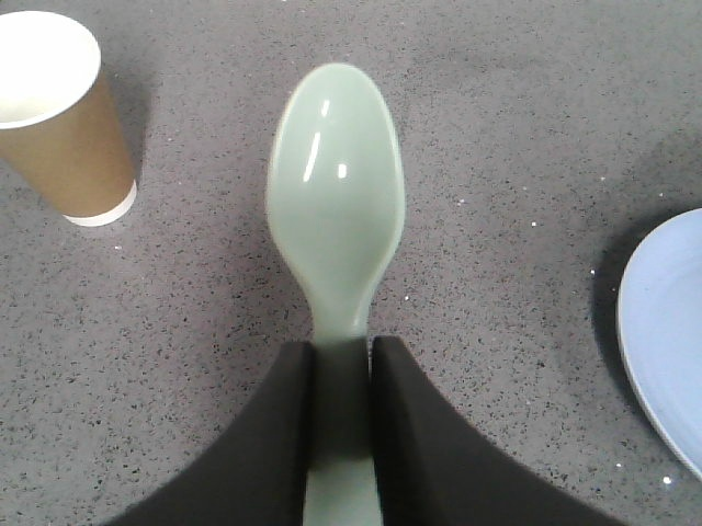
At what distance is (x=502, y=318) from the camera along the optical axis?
0.39 m

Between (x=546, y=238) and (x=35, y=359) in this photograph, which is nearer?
(x=35, y=359)

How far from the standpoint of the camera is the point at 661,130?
18.69 inches

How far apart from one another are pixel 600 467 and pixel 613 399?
4.6 centimetres

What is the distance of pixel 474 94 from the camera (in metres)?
0.49

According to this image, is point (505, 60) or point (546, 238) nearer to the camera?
point (546, 238)

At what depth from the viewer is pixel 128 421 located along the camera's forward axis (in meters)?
0.34

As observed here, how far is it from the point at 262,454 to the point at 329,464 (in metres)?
0.04

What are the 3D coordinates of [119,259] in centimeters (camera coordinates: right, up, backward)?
(-16.0, -1.6, -39.4)

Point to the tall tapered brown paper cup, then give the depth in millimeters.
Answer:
[60, 119], 297 millimeters

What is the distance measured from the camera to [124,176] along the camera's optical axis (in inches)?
15.24

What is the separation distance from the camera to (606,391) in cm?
36.3

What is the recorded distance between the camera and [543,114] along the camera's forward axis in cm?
47.9

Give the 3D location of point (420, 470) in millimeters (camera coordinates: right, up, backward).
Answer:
(10, -30, -69)

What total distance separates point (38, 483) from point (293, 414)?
313mm

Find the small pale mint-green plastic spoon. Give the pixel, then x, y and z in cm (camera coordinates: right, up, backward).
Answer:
(335,208), at (-0.1, 0.7, -13.8)

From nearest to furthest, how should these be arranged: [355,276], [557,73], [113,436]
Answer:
[355,276]
[113,436]
[557,73]

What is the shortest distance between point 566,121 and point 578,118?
0.46 inches

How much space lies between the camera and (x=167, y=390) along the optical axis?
1.143 feet
